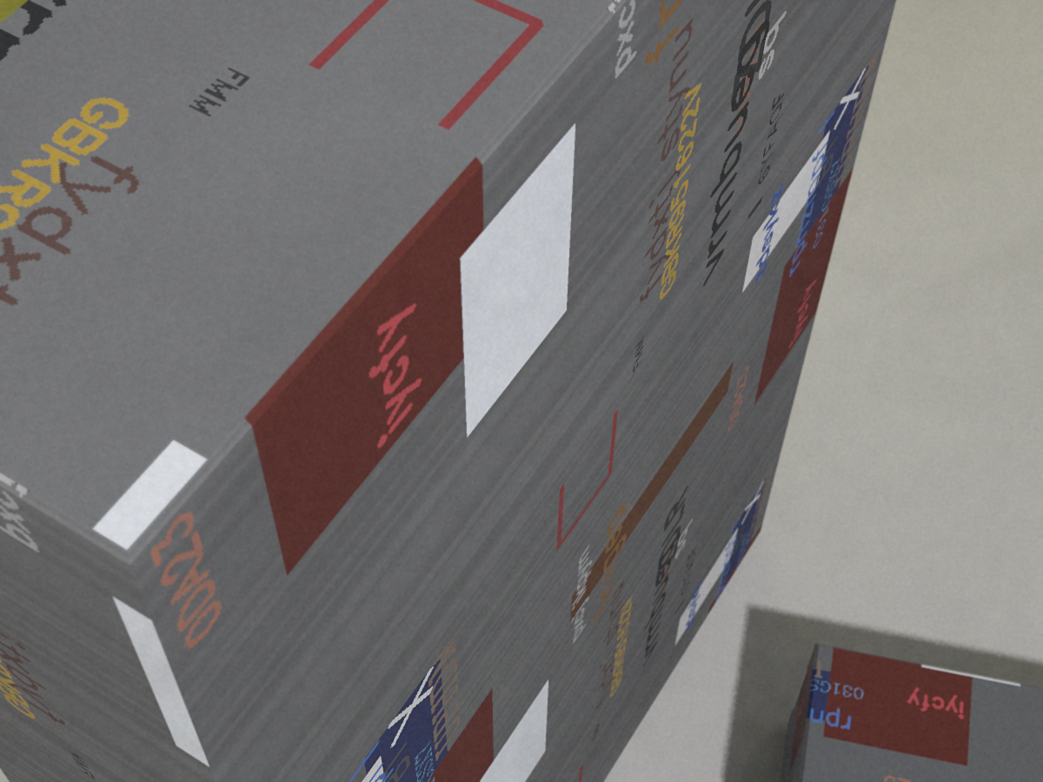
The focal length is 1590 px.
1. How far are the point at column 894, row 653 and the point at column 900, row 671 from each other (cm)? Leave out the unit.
5.8
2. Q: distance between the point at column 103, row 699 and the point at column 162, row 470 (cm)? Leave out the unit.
4.8
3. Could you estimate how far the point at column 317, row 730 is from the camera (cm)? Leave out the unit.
20.1
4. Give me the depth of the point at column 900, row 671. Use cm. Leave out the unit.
38.7
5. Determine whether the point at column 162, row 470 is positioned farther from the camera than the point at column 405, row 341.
Nope.
